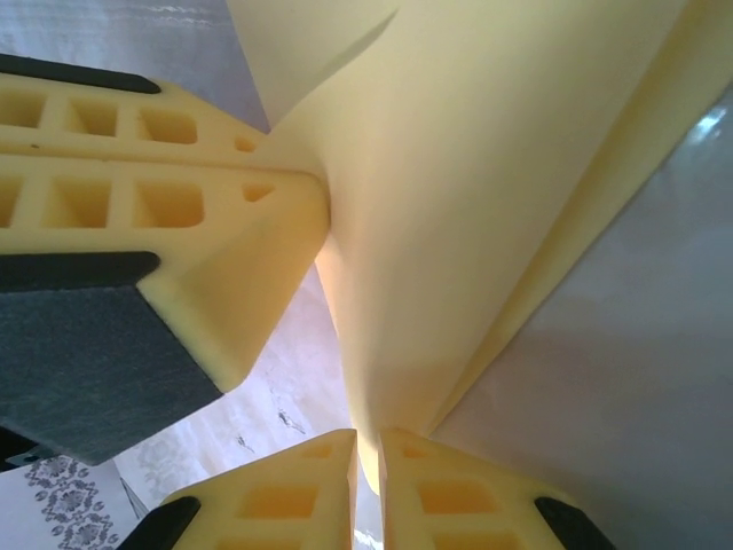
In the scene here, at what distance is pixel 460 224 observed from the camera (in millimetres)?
70

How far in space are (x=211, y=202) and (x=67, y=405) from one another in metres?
0.034

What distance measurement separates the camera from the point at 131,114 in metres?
0.070

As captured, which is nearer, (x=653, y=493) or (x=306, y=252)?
(x=653, y=493)

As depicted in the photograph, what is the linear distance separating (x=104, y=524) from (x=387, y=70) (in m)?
0.807

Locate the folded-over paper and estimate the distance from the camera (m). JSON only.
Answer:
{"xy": [481, 195], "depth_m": 0.066}

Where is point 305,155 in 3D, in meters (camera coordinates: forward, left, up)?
(0.083, 0.011, 0.023)

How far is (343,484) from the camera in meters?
0.068

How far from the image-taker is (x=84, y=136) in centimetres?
6.3

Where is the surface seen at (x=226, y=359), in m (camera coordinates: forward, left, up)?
(0.066, 0.021, -0.012)

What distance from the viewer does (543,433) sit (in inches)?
2.78

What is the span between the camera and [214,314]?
0.194 ft

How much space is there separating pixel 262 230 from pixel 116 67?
0.125m

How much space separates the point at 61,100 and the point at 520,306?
0.247 ft

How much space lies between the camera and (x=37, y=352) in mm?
50

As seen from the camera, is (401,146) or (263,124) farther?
(263,124)

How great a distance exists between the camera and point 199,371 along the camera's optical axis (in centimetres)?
6.6
